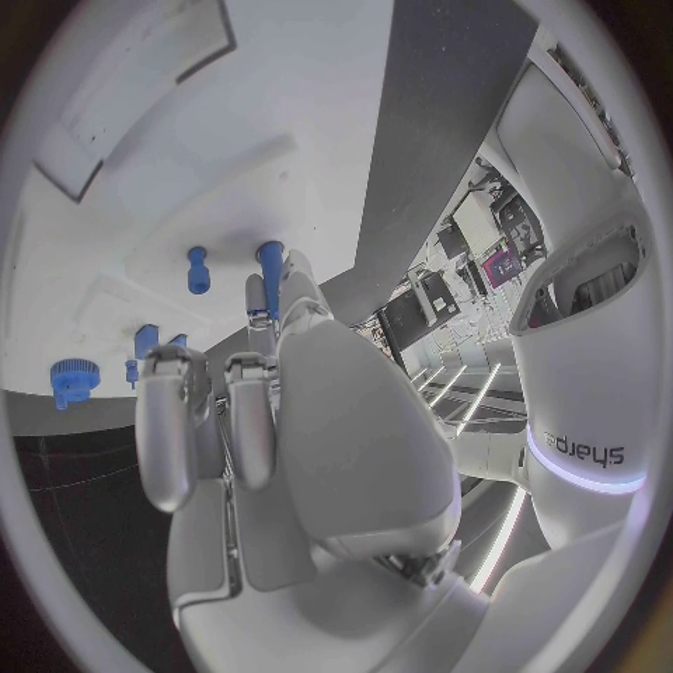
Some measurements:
Operator: Depth comparison between point x=411, y=289 and point x=368, y=170: which is farther?
Robot: Point x=411, y=289 is the farther one.
Operator: I need to know which of point x=325, y=142 and point x=219, y=253 is farther from the camera.
Robot: Point x=219, y=253 sits farther back.
Operator: How far away from the viewer does point x=435, y=149 sit (millimeters)?
Robot: Depth: 115 mm.
Operator: distance point x=411, y=289 and point x=173, y=281
[millimeters]
Robot: Looks like 1429 mm.
Operator: which of point x=368, y=279 and point x=173, y=281 does the camera see from farther away
Robot: The farther one is point x=368, y=279.
